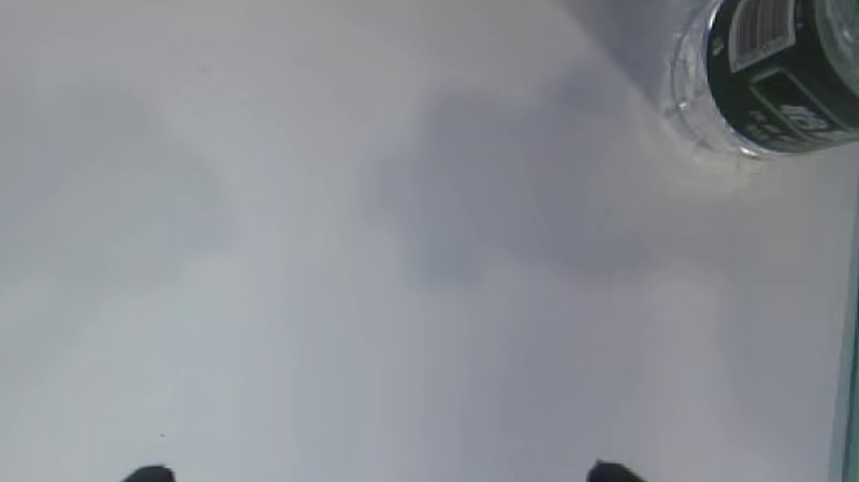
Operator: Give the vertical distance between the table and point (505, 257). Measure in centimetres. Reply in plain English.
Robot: Its height is 0.0 cm.
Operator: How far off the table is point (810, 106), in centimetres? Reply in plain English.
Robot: Its height is 6.4 cm.
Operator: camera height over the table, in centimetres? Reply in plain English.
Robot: It's 26.4 cm up.
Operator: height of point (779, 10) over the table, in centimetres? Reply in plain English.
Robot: It's 6.8 cm up.
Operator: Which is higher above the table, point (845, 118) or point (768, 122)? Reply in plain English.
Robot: It's point (845, 118).
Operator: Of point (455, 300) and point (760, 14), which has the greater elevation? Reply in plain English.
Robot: Point (760, 14) is higher.
